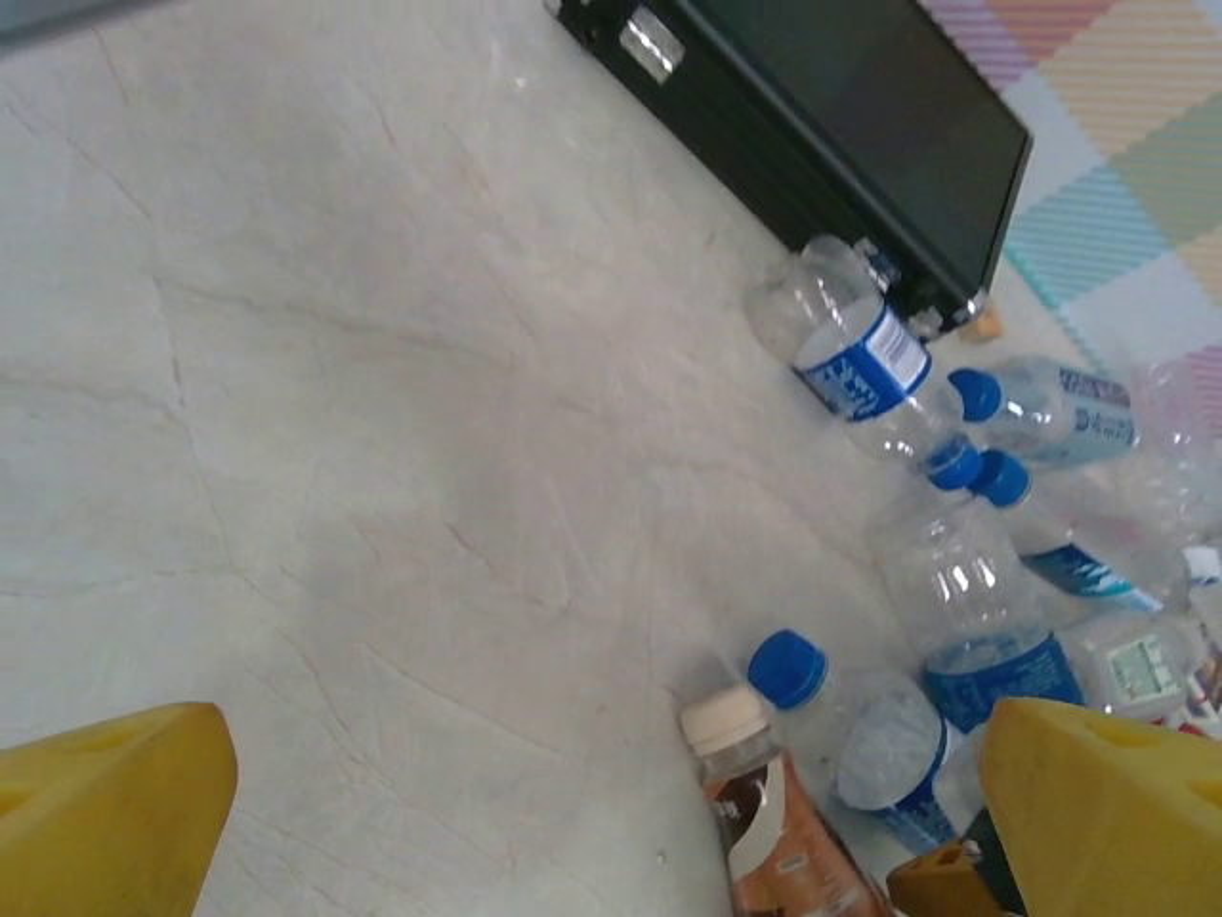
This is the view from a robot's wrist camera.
**Question:** Which would use up more space in a suitcase: the blue-capped bottle at (821, 316) or the white cap at (728, 717)?
**Answer:** the blue-capped bottle

**Question:** Would a sticker reading 'bigger of the pair' be misplaced if it went on the white cap at (728, 717) rather than the blue-capped bottle at (821, 316)?
**Answer:** yes

